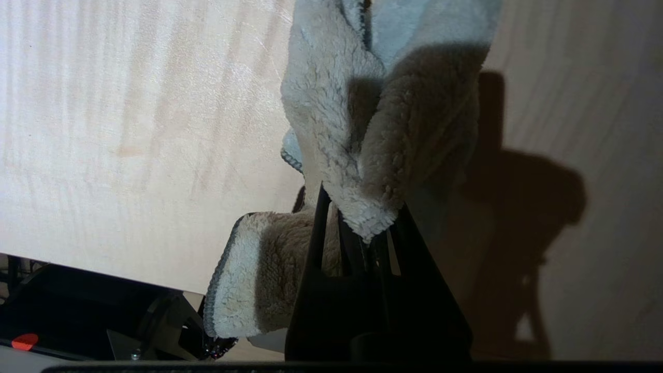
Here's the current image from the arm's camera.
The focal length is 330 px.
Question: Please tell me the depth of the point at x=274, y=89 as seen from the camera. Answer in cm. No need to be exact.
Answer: 20 cm

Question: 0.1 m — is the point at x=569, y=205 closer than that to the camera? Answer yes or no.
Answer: no

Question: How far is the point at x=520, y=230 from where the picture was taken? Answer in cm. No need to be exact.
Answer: 22 cm

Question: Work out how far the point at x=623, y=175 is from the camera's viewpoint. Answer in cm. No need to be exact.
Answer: 20 cm

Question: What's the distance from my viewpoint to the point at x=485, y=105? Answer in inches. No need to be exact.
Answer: 8 in

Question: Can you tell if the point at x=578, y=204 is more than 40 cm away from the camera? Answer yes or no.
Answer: no

